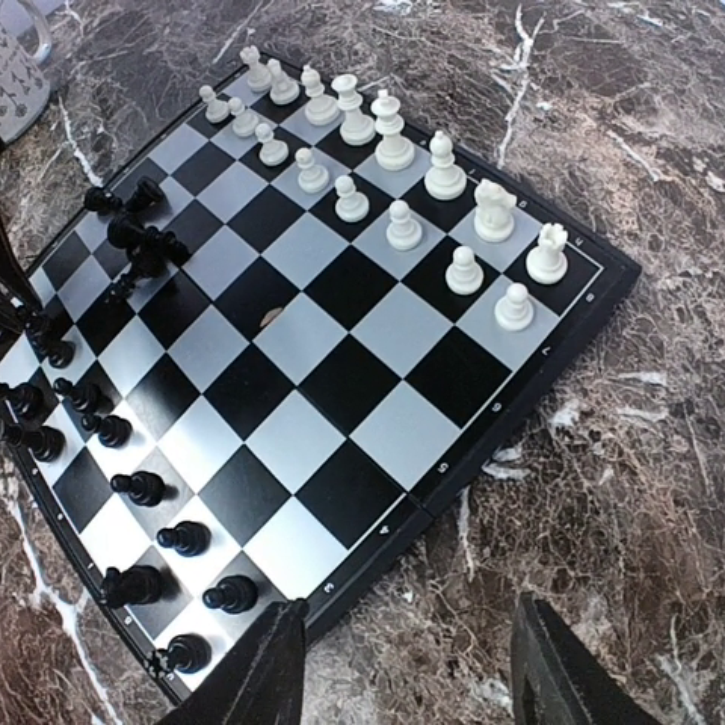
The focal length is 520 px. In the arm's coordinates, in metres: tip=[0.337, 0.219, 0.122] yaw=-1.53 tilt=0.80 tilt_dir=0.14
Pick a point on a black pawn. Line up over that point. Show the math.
Black pawn: pixel (233, 595)
Spot straight below the gripper: (435, 585)
Gap right in the image ≈ -0.078 m
Gap up in the image ≈ -0.007 m
Image right, in the arm's axes = (cos(yaw), sin(yaw)) = (cos(-1.53), sin(-1.53)) = (0.041, -0.999)
Image up, in the arm's axes = (-sin(yaw), cos(yaw)) = (0.999, 0.041)
Move = gap right * image right + gap up * image up = -0.078 * (0.041, -0.999) + (-0.007) * (0.999, 0.041) = (-0.010, 0.078) m
Goal = tip + move = (0.337, 0.219) + (-0.010, 0.078) = (0.327, 0.297) m
Distance to move = sqrt((-0.010)^2 + 0.078^2) = 0.079 m
Lined up before moving (within 0.02 m)? 0.079 >= 0.02, so no
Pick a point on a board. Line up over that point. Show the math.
Board: pixel (314, 396)
Spot straight below the gripper: (435, 585)
Gap right in the image ≈ -0.048 m
Gap up in the image ≈ 0.077 m
Image right, in the arm's axes = (cos(yaw), sin(yaw)) = (cos(-1.53), sin(-1.53)) = (0.041, -0.999)
Image up, in the arm's axes = (-sin(yaw), cos(yaw)) = (0.999, 0.041)
Move = gap right * image right + gap up * image up = -0.048 * (0.041, -0.999) + 0.077 * (0.999, 0.041) = (0.075, 0.051) m
Goal = tip + move = (0.337, 0.219) + (0.075, 0.051) = (0.412, 0.270) m
Distance to move = sqrt(0.075^2 + 0.051^2) = 0.091 m
Lined up before moving (within 0.02 m)? 0.091 >= 0.02, so no
